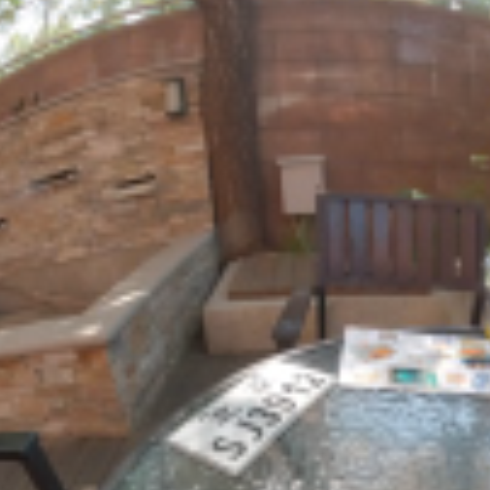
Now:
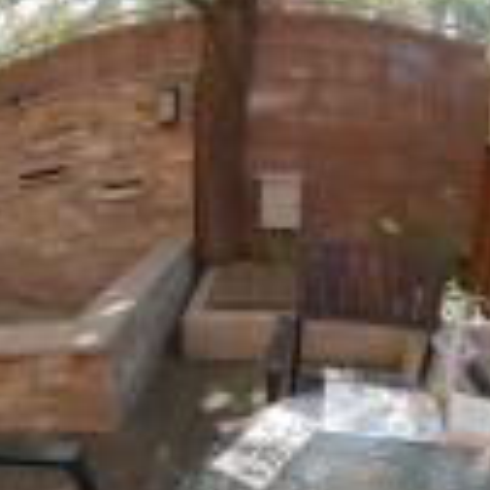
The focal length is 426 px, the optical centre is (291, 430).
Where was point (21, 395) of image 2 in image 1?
[28, 398]
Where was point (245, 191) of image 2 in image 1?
[264, 178]
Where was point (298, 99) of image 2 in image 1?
[309, 81]
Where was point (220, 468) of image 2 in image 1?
[181, 442]
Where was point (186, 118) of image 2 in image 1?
[194, 108]
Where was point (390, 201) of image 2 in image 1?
[418, 178]
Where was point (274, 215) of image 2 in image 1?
[297, 201]
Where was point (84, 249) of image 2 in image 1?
[102, 251]
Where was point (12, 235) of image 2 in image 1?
[26, 243]
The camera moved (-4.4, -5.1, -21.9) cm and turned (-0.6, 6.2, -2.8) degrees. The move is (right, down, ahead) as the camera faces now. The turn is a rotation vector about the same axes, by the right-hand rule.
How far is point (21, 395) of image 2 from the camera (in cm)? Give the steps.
In image 1: (28, 398)
Lens distortion: too large to triangulate
Depth ~ 165.7 cm
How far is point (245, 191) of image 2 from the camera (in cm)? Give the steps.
In image 1: (264, 178)
Lens distortion: too large to triangulate
Depth ~ 300.6 cm
